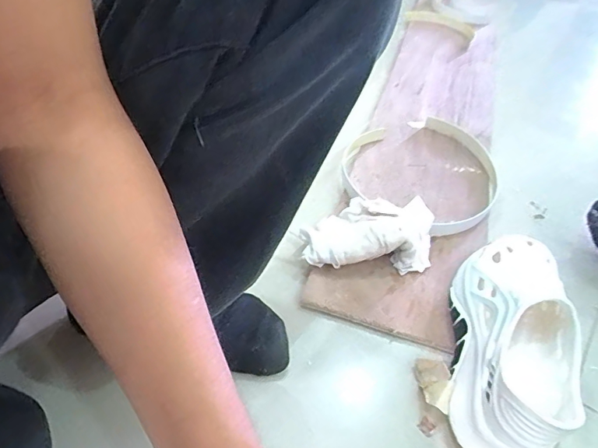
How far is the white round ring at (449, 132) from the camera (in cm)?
69.7
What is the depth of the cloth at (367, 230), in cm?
57.6
